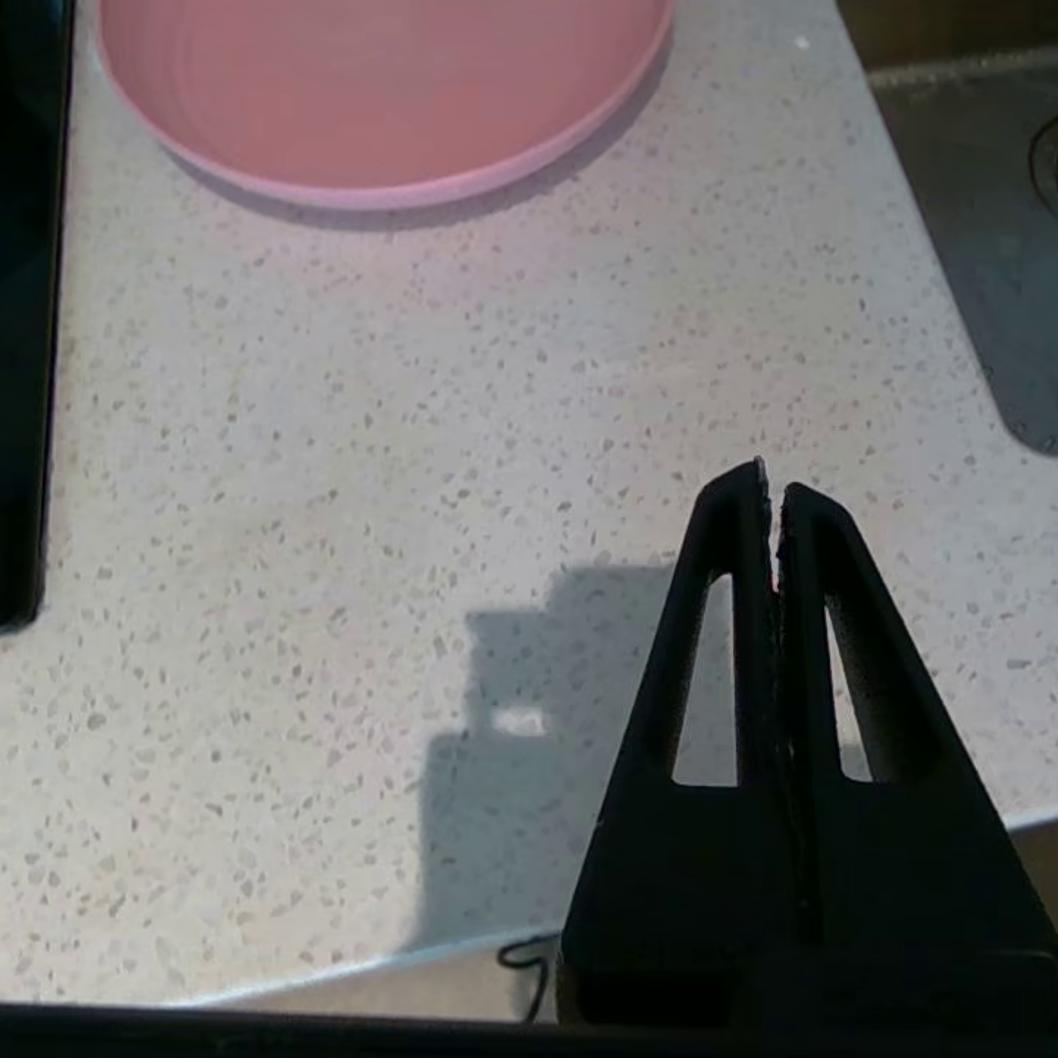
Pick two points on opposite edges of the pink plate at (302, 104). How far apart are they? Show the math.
True size ~ 15.8 cm
Endpoints: (130, 104), (620, 104)
Size in pixels = 620 - 130 = 490 px
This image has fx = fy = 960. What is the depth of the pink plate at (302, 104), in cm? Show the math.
Depth = focal length * true size / size in pixels = 960 * 15.8 / 490 = 31.0 cm
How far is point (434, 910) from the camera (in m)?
0.239
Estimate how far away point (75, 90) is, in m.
0.341
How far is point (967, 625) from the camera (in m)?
0.273
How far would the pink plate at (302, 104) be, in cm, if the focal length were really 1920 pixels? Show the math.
Depth = focal length * true size / size in pixels = 1920 * 15.8 / 490 = 61.9 cm
